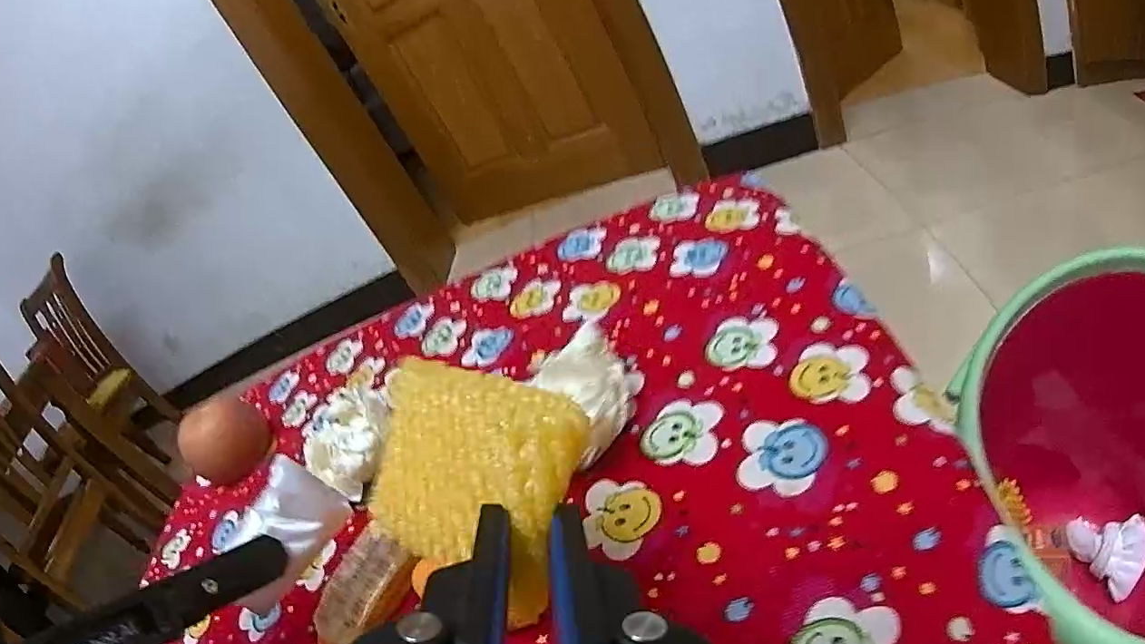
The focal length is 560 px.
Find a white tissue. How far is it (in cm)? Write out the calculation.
Pixel: (585, 369)
Edges: (551, 355), (619, 432)
Size in pixels = sqrt((619 - 551)^2 + (432 - 355)^2) = 103 px
Real size ≈ 4.8 cm
Distance from the camera = focal length * real size / size in pixels = 560 * 4.8 / 103 = 26.1 cm
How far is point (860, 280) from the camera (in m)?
0.98
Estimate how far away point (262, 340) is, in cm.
194.0
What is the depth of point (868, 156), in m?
1.22
